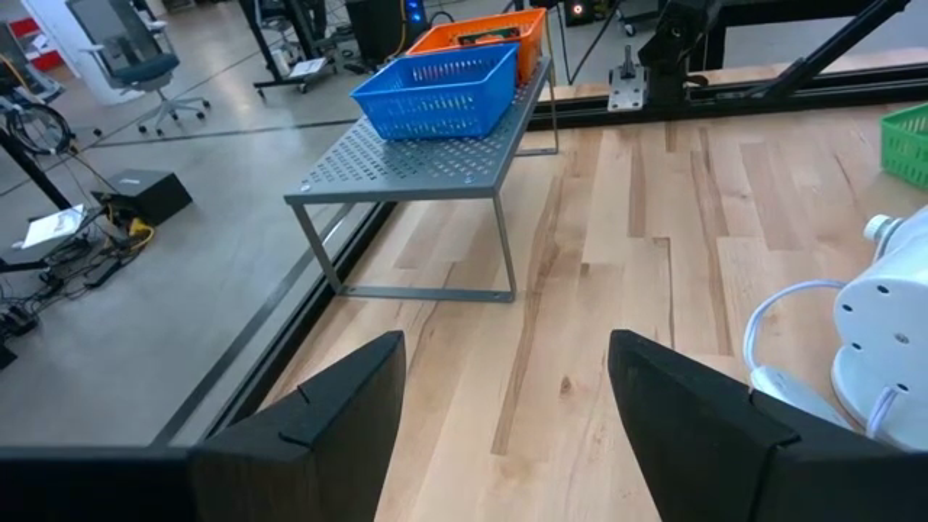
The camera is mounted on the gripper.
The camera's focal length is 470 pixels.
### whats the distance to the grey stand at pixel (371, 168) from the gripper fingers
Approx. 38.4 cm

